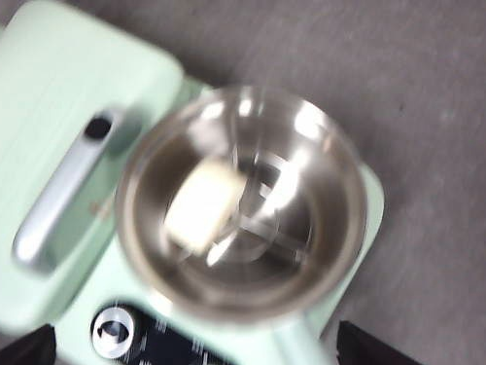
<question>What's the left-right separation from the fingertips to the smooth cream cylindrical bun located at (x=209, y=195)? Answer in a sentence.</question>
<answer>Laterally, the smooth cream cylindrical bun located at (x=209, y=195) lies away from the gripper tips by 0.3 in to the right.</answer>
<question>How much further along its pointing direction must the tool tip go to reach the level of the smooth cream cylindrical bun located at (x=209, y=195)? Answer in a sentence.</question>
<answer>The fingertips would draw level with the smooth cream cylindrical bun located at (x=209, y=195) after a forward move of 6.8 in.</answer>
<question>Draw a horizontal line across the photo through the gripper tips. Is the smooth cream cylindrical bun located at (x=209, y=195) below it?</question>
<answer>No.</answer>
